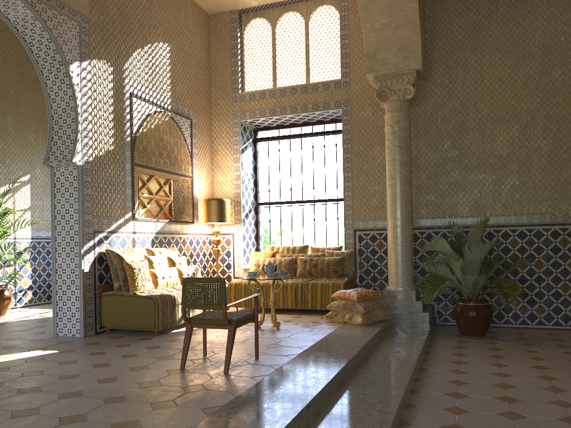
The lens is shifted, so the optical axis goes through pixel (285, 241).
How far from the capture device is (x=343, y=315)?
32.6 ft

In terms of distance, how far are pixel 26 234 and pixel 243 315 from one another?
32.3 feet

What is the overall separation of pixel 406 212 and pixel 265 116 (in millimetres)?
4667

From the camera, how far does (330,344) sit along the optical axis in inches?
310

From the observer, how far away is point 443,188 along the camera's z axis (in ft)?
37.8

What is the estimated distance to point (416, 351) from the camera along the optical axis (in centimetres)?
809

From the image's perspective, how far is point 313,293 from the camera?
11.2 m

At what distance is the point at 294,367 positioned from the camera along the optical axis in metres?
6.46

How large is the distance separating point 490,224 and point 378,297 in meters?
3.34

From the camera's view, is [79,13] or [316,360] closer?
[316,360]

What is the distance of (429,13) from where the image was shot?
11630 millimetres

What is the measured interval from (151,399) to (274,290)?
4.45m

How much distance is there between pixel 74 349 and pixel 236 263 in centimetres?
591

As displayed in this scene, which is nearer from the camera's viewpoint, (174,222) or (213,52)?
(174,222)

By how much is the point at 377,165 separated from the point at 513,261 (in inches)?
149

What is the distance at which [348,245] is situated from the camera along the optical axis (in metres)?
12.3

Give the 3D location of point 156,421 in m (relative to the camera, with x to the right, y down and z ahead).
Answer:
(-1.19, 1.66, 4.56)

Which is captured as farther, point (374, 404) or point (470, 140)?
point (470, 140)

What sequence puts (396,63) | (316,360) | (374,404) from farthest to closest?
(396,63)
(316,360)
(374,404)

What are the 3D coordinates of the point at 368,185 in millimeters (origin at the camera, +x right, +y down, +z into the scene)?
(2047, -1383, 12126)

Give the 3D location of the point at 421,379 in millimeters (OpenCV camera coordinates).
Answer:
(1955, 1983, 7107)

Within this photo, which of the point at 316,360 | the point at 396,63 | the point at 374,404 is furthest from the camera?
the point at 396,63

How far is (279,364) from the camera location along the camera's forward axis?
662cm
